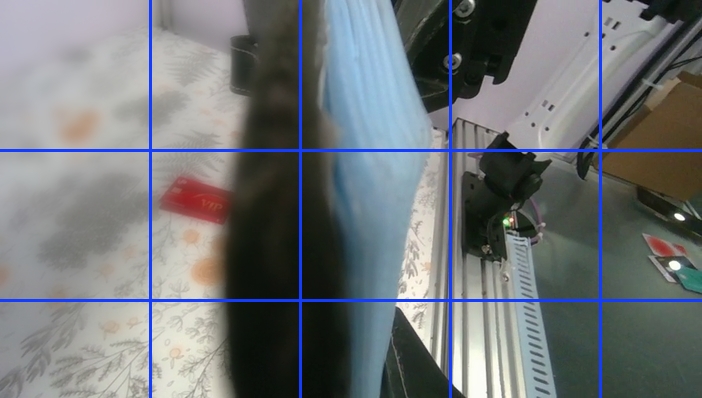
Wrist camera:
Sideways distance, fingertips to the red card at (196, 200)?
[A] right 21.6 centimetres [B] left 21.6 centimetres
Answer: B
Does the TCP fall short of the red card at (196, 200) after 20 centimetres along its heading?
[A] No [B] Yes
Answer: B
